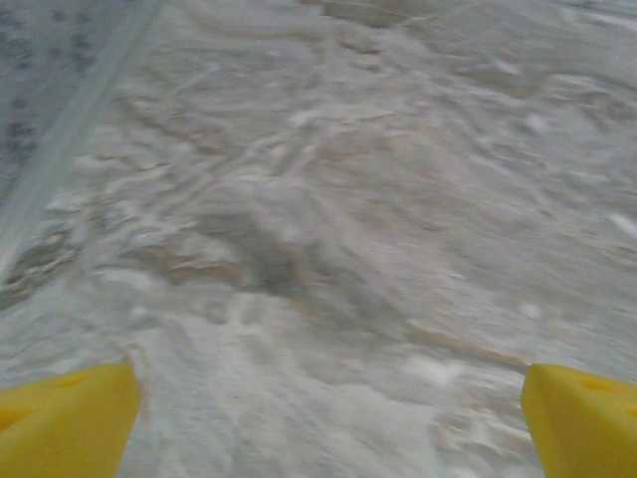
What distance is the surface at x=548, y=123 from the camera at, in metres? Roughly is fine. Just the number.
0.34
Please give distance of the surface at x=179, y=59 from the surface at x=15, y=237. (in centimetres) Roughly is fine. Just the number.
20
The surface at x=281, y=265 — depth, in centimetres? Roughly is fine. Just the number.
28
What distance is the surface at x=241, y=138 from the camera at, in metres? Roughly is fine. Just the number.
0.32
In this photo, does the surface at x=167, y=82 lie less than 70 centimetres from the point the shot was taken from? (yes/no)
yes
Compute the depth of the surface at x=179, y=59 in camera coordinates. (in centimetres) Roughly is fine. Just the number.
36
